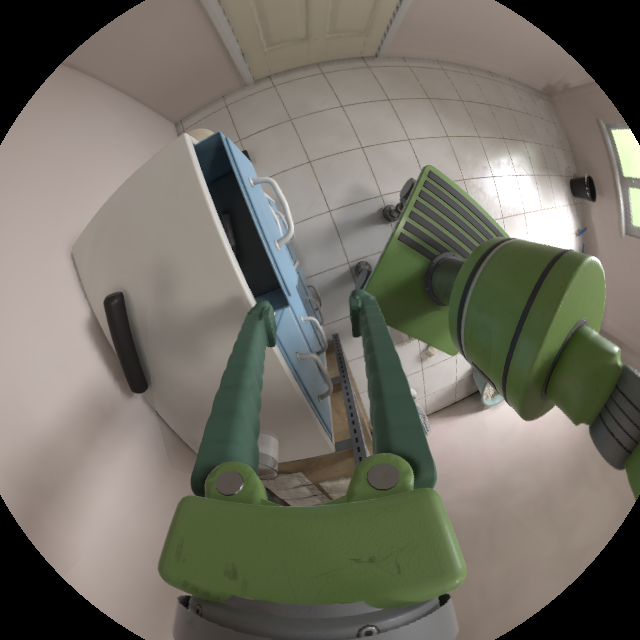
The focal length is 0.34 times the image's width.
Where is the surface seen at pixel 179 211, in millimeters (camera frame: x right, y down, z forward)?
(-215, -166, 260)

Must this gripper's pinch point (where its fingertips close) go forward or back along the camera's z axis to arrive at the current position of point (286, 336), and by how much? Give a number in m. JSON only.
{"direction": "forward", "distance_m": 0.194}

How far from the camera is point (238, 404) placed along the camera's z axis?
0.091m

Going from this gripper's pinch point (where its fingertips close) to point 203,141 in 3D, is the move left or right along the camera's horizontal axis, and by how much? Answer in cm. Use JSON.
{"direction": "left", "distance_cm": 18.1}

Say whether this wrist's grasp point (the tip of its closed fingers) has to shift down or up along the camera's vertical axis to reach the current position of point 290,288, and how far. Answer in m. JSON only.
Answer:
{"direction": "up", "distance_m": 0.047}

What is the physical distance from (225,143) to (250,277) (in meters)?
0.320

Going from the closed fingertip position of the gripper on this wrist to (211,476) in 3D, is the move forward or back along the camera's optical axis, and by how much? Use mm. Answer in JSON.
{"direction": "back", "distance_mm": 183}

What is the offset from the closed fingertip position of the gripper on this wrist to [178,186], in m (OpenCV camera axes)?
(-0.209, -0.199, 0.011)

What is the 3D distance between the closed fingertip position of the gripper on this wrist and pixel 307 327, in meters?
0.462

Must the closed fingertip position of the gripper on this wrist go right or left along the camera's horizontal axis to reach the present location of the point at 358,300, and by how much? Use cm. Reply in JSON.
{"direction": "right", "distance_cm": 4.6}

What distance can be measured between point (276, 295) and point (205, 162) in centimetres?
32.3

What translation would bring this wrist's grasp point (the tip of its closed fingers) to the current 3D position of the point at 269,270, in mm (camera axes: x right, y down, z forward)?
(-112, -112, 274)

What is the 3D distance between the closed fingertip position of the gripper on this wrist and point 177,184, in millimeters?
292

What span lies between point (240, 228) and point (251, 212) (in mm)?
202

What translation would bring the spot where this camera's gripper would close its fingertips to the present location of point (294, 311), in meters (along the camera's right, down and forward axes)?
(-0.060, -0.017, 0.353)

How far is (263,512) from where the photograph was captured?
0.117 feet

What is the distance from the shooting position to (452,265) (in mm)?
574

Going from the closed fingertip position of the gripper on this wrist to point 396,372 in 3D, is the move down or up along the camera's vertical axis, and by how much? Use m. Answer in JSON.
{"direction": "down", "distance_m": 0.032}

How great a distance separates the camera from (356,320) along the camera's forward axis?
199 millimetres

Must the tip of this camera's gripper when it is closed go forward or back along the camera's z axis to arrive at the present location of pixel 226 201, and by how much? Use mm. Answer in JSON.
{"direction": "forward", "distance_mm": 204}
